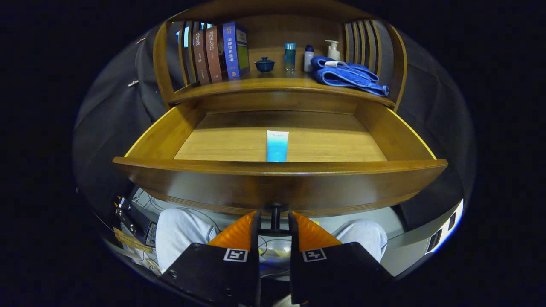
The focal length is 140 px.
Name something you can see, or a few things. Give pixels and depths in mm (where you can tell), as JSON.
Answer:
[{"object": "small blue lidded cup", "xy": [265, 64], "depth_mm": 365}, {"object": "small dark drawer knob", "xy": [275, 209], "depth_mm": 134}, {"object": "pump bottle", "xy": [333, 49]}, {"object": "slim blue bottle", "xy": [290, 56], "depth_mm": 368}, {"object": "white bottle", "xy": [308, 58]}, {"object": "countertop", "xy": [273, 83], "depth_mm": 265}]

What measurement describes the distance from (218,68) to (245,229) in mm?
512

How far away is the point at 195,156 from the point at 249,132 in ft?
0.489

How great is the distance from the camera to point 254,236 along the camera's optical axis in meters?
0.087

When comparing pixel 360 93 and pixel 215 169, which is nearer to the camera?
pixel 215 169

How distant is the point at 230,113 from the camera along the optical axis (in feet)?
1.372

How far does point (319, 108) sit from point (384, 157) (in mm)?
259

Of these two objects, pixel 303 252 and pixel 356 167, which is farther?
pixel 356 167

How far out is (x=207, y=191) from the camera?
131 mm

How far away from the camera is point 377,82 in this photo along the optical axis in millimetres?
244

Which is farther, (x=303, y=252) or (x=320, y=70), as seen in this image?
(x=320, y=70)

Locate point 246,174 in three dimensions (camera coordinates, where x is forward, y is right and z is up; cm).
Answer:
(10.8, -2.3, -1.4)

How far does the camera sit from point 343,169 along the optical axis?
10.7cm

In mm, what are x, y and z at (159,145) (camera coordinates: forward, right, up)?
(219, -248, 33)

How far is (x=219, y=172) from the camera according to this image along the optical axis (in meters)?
0.109

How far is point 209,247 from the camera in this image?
0.062 meters

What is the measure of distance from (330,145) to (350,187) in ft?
0.649

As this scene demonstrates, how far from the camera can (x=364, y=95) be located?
0.238m
